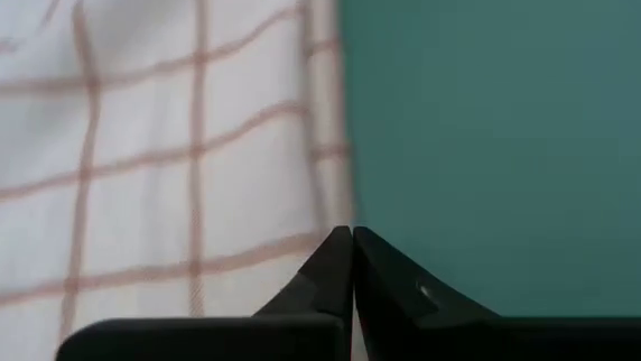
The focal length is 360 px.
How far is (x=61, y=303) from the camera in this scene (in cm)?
15.7

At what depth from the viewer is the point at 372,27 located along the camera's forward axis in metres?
0.179

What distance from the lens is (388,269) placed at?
0.076 m

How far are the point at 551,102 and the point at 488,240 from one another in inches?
2.51

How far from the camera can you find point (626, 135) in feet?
0.444

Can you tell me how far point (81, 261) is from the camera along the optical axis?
161 millimetres

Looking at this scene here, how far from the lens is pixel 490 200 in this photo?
0.450 ft

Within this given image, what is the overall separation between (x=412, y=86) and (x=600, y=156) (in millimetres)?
76

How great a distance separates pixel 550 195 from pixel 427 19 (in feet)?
0.322

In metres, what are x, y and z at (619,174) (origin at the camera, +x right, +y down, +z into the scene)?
(0.108, -0.002, 0.131)

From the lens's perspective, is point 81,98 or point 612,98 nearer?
point 612,98

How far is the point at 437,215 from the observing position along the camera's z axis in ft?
0.456

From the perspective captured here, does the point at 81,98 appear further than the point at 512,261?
Yes

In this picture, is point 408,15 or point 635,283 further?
point 408,15

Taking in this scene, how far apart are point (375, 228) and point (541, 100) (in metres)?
0.085

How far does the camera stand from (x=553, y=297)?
0.397 feet

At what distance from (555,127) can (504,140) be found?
2.0cm

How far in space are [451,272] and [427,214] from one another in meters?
0.023

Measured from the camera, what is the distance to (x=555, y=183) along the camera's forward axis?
134 millimetres

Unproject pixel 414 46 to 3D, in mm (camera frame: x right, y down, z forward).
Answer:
(44, -63, 170)

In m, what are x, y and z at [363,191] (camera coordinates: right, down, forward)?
(0.018, 0.004, 0.149)
